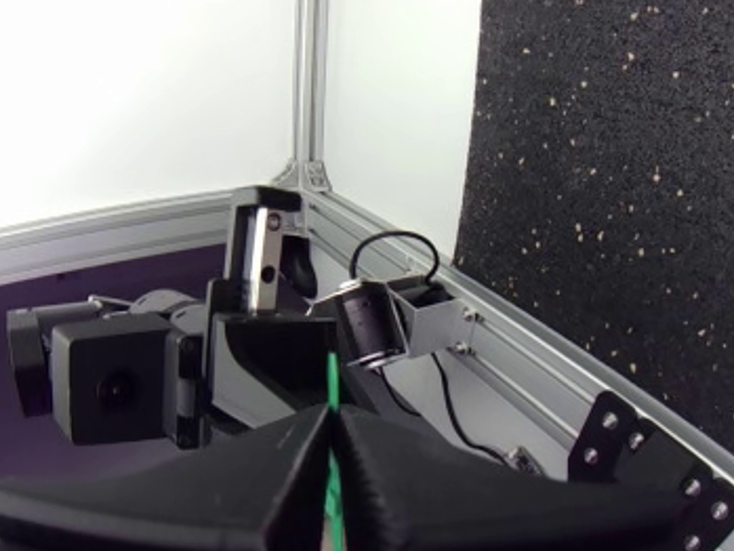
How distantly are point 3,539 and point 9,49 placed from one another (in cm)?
72.5

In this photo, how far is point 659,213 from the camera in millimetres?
298

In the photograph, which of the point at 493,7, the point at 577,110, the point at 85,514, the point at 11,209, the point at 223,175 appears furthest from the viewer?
the point at 223,175

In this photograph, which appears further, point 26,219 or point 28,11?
point 26,219

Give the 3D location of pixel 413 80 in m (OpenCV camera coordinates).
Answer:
(0.056, -0.228, 0.528)

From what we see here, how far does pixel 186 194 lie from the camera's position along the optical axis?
71.1 centimetres

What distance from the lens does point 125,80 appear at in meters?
0.590

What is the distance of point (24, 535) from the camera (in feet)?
0.106

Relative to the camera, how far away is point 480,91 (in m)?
0.428

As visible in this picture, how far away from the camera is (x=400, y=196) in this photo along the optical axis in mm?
595

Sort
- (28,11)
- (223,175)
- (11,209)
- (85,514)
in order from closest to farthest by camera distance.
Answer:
1. (85,514)
2. (28,11)
3. (11,209)
4. (223,175)

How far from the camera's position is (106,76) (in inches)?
22.54

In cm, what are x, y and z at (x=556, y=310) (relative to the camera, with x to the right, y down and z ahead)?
(16.8, 3.0, 40.1)

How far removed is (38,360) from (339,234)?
519mm

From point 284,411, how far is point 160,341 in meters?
0.066

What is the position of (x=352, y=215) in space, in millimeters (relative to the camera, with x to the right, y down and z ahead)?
(-20, -82, 655)

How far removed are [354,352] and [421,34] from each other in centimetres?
35.7

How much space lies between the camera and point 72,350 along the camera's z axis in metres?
0.148

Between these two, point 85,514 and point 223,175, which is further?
point 223,175

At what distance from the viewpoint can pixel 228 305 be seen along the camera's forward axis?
0.174m

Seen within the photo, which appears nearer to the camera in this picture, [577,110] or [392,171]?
[577,110]

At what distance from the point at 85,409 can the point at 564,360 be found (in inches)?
13.75

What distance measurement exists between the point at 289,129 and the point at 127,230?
309 millimetres
